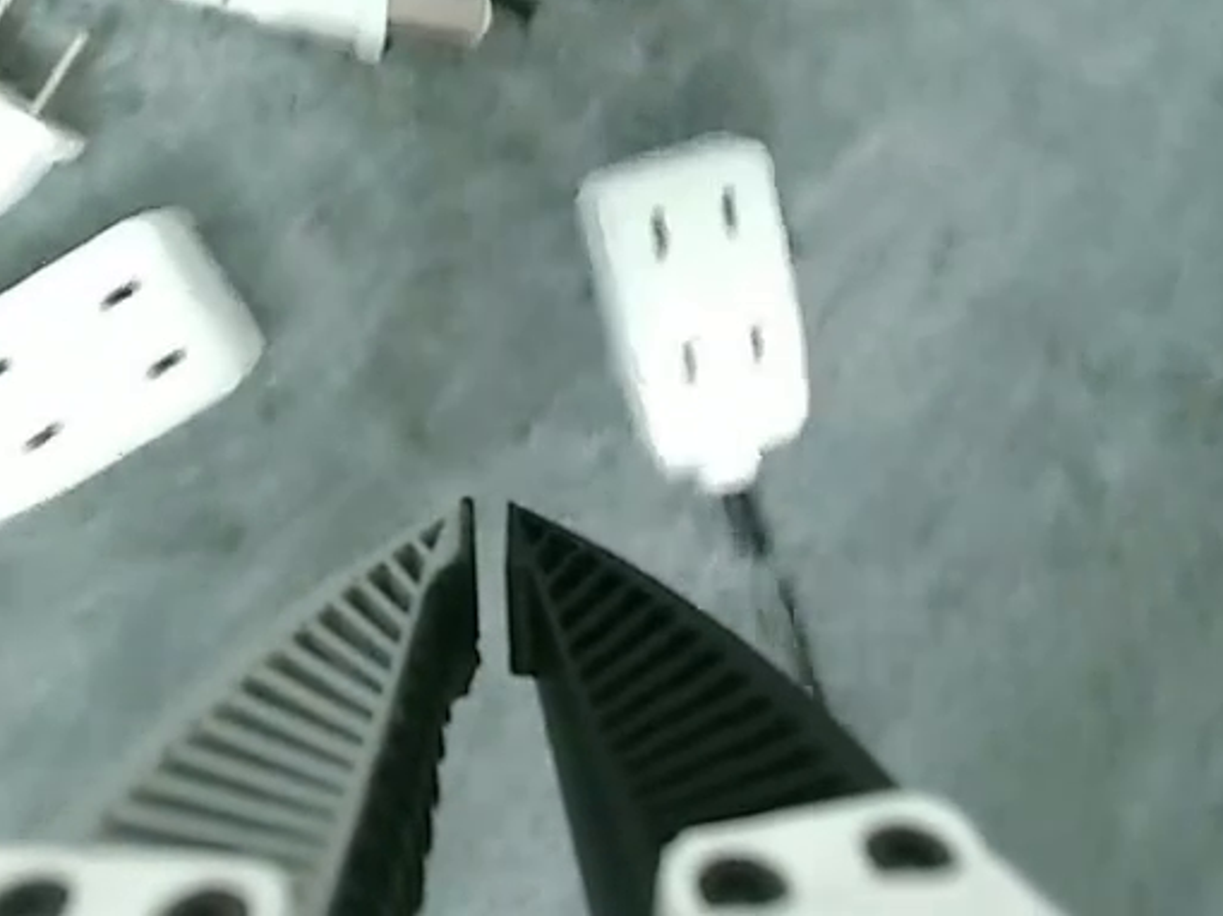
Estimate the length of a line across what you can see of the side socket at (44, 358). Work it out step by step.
Actual size ≈ 3.1 cm
Opposite edges: (5, 292), (109, 465)
Size in the image = √((109 − 5)² + (465 − 292)²) = 202 px
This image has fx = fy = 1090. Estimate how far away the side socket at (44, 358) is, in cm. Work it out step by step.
Distance = focal length × actual size / size in the image = 1090 × 3.1 / 202 = 16.7 cm
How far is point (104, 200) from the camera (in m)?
0.17
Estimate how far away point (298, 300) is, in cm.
18.2
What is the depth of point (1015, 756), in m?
0.24
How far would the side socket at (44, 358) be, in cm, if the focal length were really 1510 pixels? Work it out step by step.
Distance = focal length × actual size / size in the image = 1510 × 3.1 / 202 = 23.2 cm
